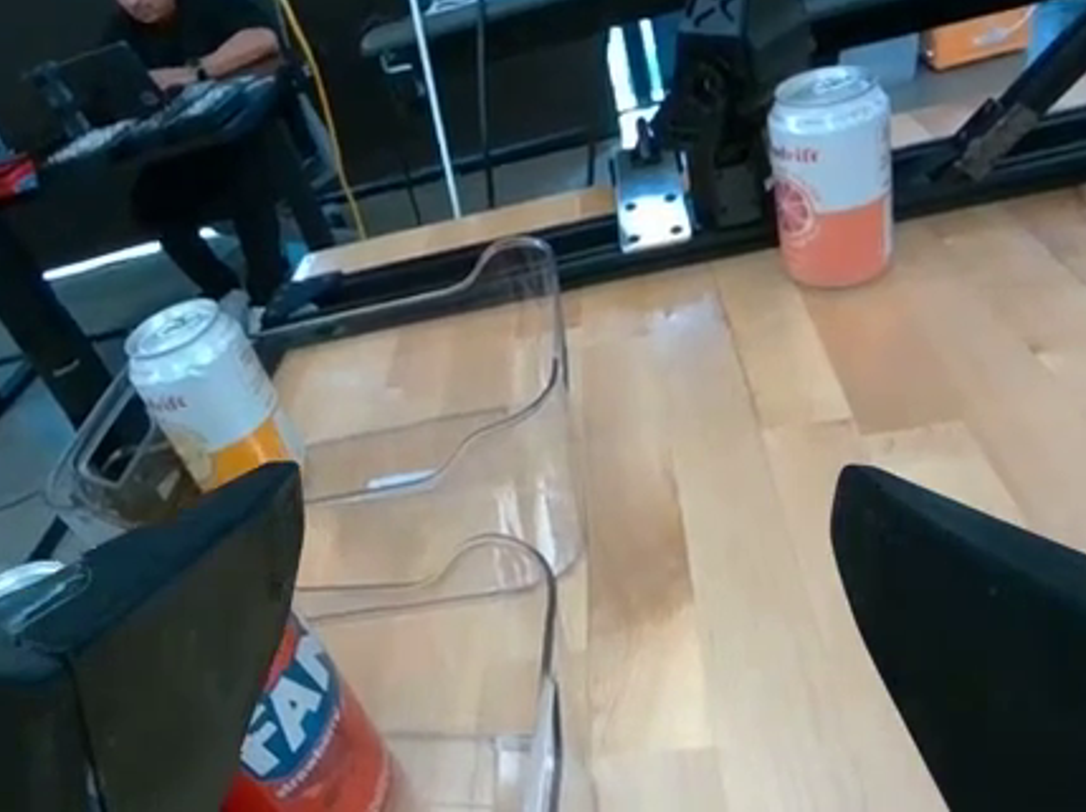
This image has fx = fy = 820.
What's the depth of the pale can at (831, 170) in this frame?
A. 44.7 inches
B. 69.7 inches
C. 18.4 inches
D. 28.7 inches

C.

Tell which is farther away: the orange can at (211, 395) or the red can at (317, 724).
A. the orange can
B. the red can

A.

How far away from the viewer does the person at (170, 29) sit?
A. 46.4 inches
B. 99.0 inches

B.

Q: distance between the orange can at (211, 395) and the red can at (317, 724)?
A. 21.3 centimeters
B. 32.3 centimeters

A.

